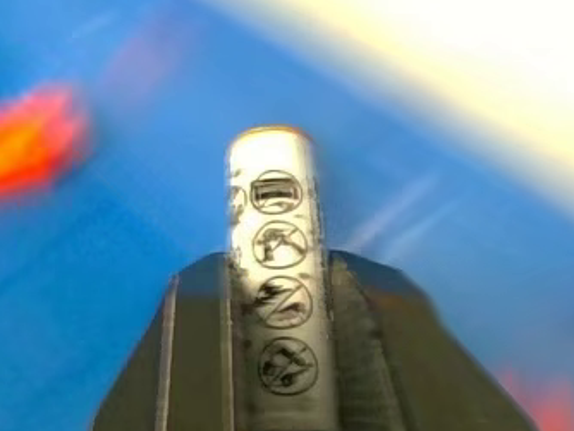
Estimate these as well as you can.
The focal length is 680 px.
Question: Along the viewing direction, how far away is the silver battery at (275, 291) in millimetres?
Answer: around 91 mm

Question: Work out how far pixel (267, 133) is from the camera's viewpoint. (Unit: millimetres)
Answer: around 113 mm

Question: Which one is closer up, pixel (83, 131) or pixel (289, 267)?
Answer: pixel (289, 267)

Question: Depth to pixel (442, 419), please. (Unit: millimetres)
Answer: around 65 mm

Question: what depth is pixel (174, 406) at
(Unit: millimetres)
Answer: around 64 mm

